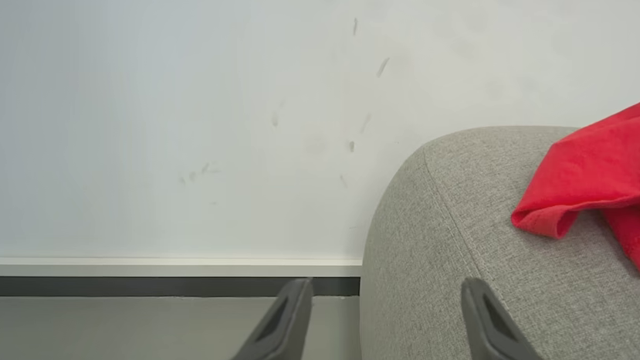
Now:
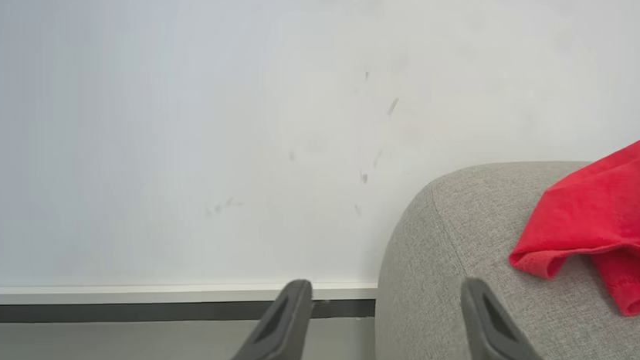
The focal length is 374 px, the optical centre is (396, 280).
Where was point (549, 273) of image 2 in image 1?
[558, 230]
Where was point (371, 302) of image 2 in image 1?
[356, 280]
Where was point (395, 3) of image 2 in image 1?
out of view
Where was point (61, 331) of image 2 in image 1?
[22, 305]
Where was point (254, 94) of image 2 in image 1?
[230, 45]
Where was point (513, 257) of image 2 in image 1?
[516, 216]
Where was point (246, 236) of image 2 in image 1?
[222, 205]
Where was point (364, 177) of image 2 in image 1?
[350, 143]
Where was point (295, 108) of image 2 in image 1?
[275, 62]
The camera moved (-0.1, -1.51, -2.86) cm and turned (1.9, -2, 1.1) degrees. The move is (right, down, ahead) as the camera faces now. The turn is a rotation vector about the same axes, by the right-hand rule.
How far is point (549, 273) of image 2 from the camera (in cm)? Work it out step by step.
Same point in image 1: (558, 230)
Lens distortion: small
Corrected for the turn = (558, 230) rotated by (-1.9, 2, -1.1) degrees = (572, 239)
Parallax in y = 239 − 273 = -34 px
Pixels from centre = 239 − 280 = -41 px
Depth = (focal length × move down − pixels from centre × move ahead) / parallax = (374 × (-1.51) − (-41) × (-2.86)) / (-34) = (-564.74 − 117.26) / (-34) = -682 / (-34) = 20.1 cm
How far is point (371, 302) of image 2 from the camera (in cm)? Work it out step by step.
Same point in image 1: (356, 280)
Lens distortion: small
Corrected for the turn = (356, 280) rotated by (-1.9, 2, -1.1) degrees = (369, 293)
Parallax in y = 293 − 302 = -9 px, too small to triangulate
Depth ≈ 61.5 cm
